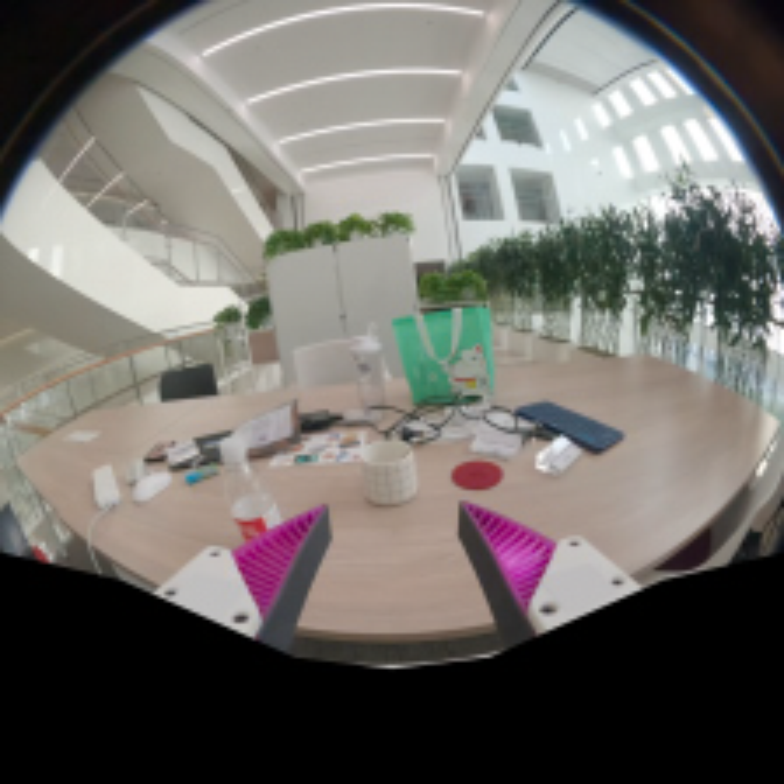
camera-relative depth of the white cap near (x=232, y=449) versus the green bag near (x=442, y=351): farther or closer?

closer

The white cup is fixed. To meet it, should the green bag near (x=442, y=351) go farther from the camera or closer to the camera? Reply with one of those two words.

closer

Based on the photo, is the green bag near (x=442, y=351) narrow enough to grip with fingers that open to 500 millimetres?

yes

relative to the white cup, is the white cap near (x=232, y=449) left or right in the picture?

left

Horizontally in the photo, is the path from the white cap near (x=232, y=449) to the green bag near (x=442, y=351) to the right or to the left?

right

